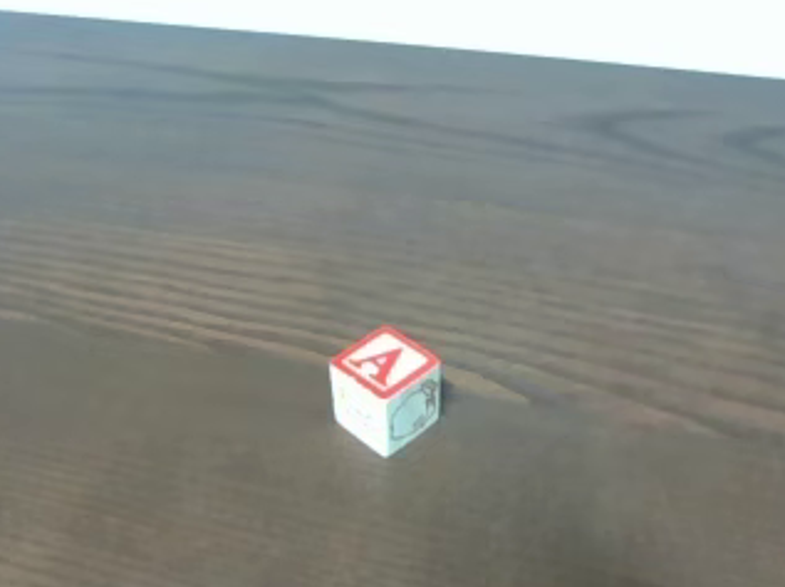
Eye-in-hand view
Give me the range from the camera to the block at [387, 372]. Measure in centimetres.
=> Approximately 28.7 centimeters
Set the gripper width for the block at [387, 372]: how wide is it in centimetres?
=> Approximately 4.4 centimeters
